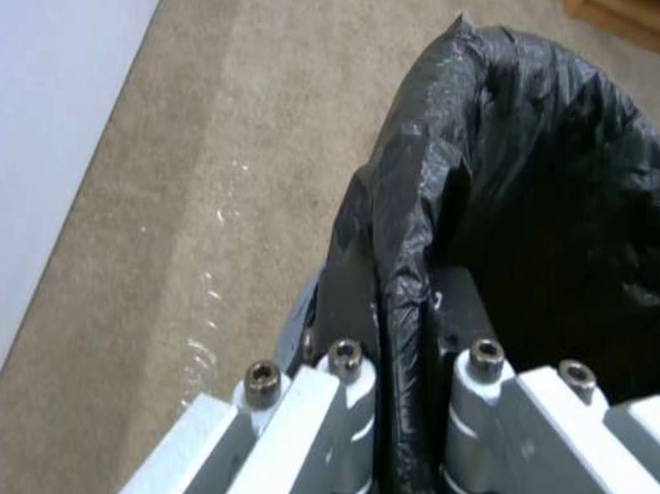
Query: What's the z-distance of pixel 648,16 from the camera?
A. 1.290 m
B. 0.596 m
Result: A. 1.290 m
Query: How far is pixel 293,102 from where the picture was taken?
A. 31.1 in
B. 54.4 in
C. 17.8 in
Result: A. 31.1 in
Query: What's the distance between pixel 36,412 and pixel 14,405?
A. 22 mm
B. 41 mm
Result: A. 22 mm
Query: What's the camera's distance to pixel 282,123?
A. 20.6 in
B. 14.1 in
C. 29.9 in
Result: C. 29.9 in
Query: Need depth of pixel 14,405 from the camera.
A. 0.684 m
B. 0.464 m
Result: B. 0.464 m
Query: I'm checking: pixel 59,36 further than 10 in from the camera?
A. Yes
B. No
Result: A. Yes
